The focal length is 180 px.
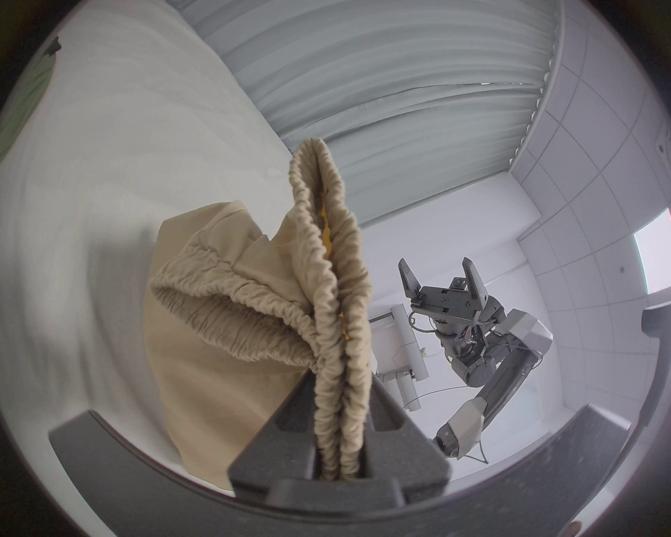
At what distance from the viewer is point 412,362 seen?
205.8cm

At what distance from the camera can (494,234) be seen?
1.776m

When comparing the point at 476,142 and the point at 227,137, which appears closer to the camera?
the point at 227,137

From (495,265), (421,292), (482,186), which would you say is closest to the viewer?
(421,292)

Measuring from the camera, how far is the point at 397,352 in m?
2.386

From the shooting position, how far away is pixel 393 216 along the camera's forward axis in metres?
2.114

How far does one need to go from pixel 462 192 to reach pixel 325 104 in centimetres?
197.2

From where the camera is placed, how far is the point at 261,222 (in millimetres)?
410

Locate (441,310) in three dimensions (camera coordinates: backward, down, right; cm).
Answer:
(-24.1, 6.1, 15.6)

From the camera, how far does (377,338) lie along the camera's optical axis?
250.6 centimetres

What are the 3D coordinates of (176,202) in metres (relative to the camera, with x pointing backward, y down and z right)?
(-0.194, -0.093, -0.223)

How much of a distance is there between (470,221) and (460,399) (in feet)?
7.931

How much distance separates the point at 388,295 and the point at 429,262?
70.2 cm

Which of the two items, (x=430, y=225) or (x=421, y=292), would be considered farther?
(x=430, y=225)

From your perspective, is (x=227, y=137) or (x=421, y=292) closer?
(x=421, y=292)

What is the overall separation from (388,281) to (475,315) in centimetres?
198.8

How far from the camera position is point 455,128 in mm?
1097

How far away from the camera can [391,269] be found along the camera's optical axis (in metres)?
2.107

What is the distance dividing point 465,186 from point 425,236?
2.960 feet

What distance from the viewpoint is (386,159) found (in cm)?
133.8

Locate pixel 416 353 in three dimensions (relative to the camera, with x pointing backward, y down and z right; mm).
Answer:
(-2064, 1082, 1033)

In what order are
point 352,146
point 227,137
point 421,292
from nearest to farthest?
point 421,292 < point 227,137 < point 352,146

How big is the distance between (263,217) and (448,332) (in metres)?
0.469
